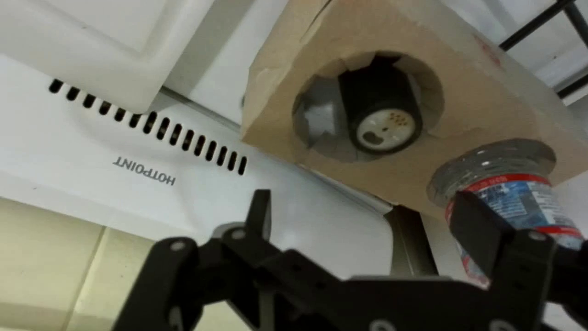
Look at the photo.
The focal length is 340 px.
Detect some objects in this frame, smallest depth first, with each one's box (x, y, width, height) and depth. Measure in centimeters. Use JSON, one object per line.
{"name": "cardboard box", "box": [242, 0, 346, 219], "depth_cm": 17.8}
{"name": "plastic bottle", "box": [428, 139, 155, 146], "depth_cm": 19.8}

